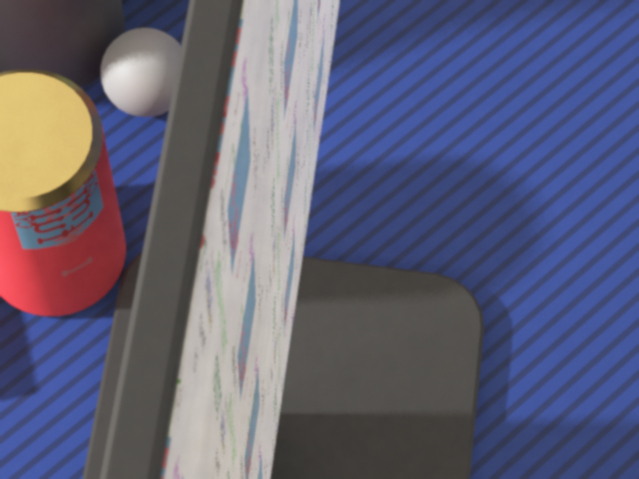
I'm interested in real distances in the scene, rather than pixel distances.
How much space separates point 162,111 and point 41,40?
0.218ft

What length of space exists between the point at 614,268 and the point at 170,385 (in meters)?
0.582

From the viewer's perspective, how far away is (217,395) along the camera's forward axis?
13.42 inches

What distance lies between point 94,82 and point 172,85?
0.055 meters

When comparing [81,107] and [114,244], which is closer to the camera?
[81,107]

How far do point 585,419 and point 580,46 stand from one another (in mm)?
197

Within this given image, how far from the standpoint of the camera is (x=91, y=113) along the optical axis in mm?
712

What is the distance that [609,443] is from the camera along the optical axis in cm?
78.4

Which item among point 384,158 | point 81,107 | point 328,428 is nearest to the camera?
point 81,107

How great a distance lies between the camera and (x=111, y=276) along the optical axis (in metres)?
0.797

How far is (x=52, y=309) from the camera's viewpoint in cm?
79.2

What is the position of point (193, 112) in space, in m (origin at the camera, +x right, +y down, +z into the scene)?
(-0.020, -0.021, 0.279)

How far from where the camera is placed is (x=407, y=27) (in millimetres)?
873

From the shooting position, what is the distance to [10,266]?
752mm

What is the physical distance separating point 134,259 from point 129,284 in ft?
0.043

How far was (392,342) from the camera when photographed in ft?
2.597

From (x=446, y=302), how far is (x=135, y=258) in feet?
0.480

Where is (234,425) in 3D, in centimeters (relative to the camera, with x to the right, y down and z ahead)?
(-2.0, 4.3, 39.8)

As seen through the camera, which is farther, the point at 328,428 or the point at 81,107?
the point at 328,428

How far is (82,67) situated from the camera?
2.755ft

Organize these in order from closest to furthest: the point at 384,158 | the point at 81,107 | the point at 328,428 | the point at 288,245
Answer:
the point at 288,245
the point at 81,107
the point at 328,428
the point at 384,158

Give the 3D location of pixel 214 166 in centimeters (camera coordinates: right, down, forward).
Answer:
(-1.7, -1.2, 28.4)

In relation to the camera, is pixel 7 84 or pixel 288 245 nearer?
pixel 288 245
